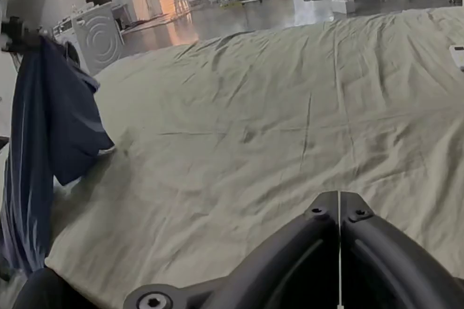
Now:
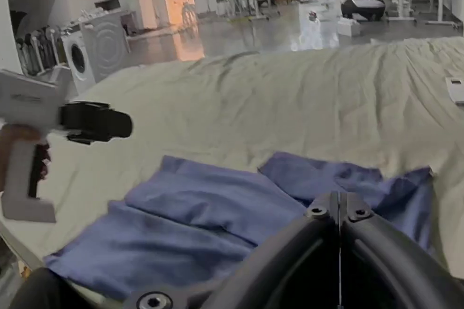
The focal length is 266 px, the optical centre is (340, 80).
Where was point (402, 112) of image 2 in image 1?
[407, 80]
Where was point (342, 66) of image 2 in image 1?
[340, 39]
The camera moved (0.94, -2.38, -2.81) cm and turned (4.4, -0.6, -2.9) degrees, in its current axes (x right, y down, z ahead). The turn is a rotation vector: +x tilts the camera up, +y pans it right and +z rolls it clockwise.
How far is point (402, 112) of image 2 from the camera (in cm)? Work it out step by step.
In image 1: (407, 80)
Lens distortion: small
Corrected for the turn = (407, 80) rotated by (-4.4, 0.6, 2.9) degrees = (410, 104)
Disparity in x = 410 - 402 = 8 px, too small to triangulate
Estimated depth ≈ 61.9 cm
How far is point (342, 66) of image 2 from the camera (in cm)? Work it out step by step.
In image 1: (340, 39)
Lens distortion: small
Corrected for the turn = (340, 39) rotated by (-4.4, 0.6, 2.9) degrees = (344, 60)
Disparity in y = 60 - 66 = -6 px, too small to triangulate
Estimated depth ≈ 94.0 cm
